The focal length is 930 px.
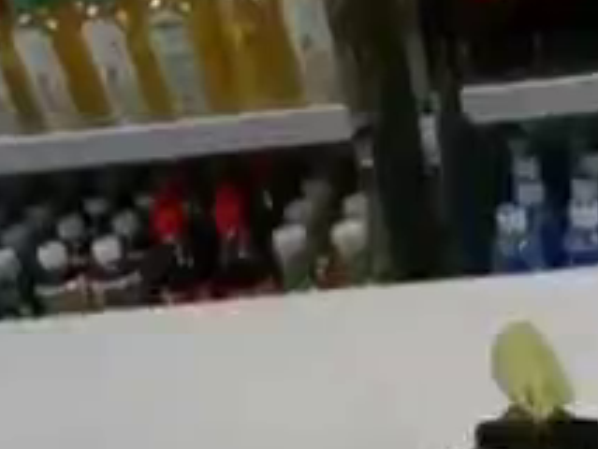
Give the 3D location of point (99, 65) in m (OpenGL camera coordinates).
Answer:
(-0.199, 0.165, -1.046)

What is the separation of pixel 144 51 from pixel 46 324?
54.4 cm

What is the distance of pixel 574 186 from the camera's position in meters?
1.030

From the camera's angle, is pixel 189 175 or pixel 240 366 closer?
pixel 240 366

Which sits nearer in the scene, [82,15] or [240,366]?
[240,366]

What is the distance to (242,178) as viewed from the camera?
116.3 cm

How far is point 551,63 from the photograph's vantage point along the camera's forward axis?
0.918 m

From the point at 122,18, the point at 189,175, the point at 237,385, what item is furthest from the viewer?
the point at 189,175

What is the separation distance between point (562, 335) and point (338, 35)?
1.700ft

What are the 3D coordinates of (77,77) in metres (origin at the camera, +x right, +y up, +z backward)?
(-0.225, 0.155, -1.063)

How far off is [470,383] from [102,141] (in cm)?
72.1

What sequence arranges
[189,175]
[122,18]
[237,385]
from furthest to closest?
[189,175] > [122,18] > [237,385]

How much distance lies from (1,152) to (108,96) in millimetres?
132

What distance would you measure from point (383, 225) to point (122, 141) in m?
0.302

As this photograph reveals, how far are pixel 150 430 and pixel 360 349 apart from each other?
99 millimetres

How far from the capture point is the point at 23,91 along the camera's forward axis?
3.573 ft

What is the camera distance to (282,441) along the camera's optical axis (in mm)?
399

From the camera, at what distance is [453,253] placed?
3.108ft

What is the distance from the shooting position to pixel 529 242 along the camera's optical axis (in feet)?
3.271

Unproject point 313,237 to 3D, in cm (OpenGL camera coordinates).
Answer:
(2.0, -1.5, -108.7)

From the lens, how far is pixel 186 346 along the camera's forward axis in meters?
0.486

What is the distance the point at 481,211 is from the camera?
101.4cm

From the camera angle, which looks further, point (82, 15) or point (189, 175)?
point (189, 175)
